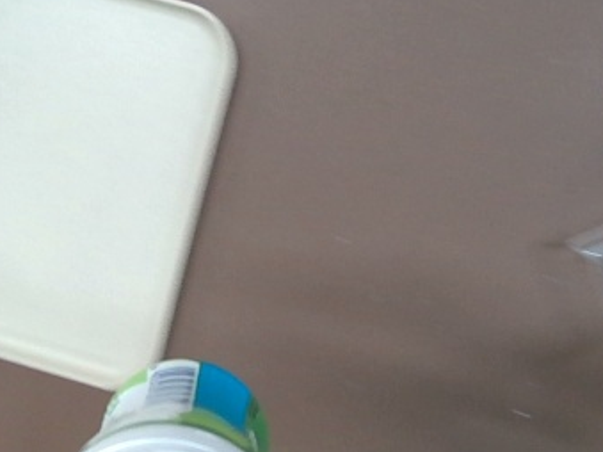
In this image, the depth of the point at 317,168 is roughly 457mm.
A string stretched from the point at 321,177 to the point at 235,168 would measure 56mm.
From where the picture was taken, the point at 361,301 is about 474mm away.
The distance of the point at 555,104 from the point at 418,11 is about 103mm.
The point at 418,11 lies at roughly 440mm from the camera.
